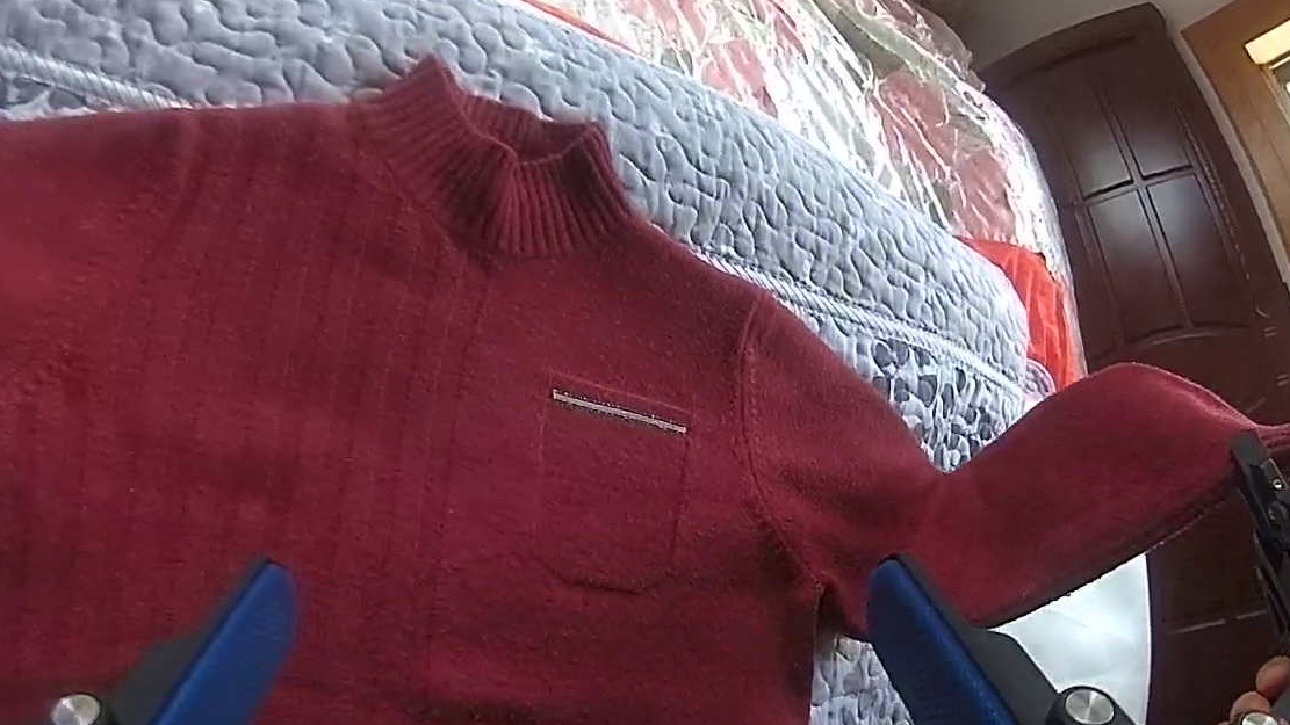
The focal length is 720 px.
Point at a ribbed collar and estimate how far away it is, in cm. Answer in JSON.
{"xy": [512, 181], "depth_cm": 38.8}
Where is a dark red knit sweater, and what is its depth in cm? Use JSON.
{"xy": [570, 495], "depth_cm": 37.1}
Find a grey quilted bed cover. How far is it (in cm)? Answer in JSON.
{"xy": [80, 13], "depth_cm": 29.3}
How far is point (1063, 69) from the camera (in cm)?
131.4
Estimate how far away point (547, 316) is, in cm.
39.4
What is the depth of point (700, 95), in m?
0.485
